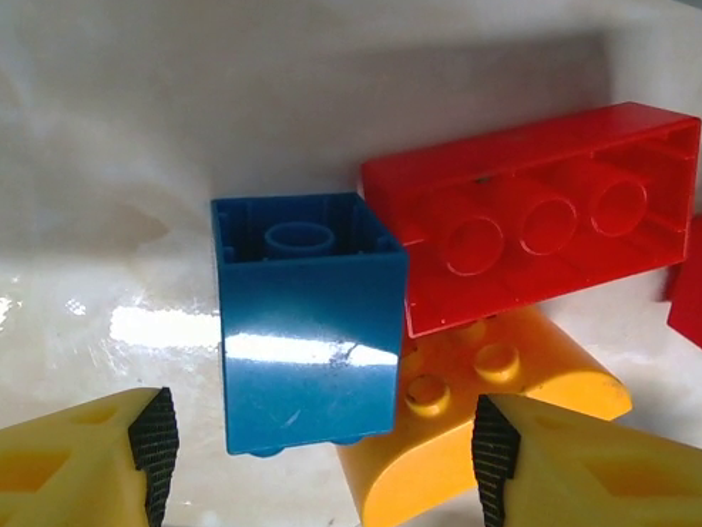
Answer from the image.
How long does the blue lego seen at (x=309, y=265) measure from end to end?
4.7 cm
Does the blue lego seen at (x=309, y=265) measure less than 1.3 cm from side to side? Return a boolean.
false
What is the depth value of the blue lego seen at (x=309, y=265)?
8.9 cm
